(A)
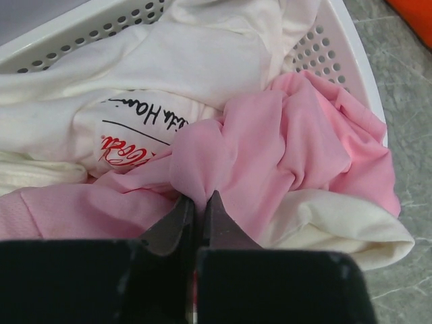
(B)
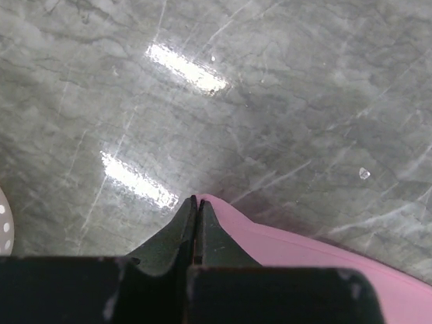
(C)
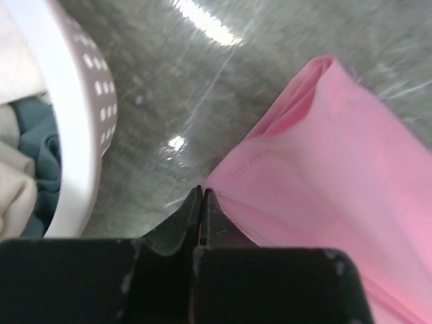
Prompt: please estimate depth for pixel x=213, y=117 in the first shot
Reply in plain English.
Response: Around 7.6 in.

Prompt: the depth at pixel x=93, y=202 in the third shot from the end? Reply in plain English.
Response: That's 5.3 in.

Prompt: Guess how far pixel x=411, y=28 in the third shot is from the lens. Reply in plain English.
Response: 5.5 in, roughly.

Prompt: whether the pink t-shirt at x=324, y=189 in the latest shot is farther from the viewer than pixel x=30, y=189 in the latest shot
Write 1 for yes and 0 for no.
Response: 1

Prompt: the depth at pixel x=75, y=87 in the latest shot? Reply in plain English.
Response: The depth is 2.8 in.

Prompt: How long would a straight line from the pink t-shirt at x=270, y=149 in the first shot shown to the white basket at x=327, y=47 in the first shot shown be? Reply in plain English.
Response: Roughly 4.7 in in a straight line.

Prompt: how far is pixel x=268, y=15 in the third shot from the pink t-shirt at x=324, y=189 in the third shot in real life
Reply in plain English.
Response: Just about 4.3 in.

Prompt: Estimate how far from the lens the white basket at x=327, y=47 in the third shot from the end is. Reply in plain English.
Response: Maybe 8.9 in.

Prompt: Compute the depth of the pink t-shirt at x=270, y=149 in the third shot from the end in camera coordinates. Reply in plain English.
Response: It's 7.0 in away.

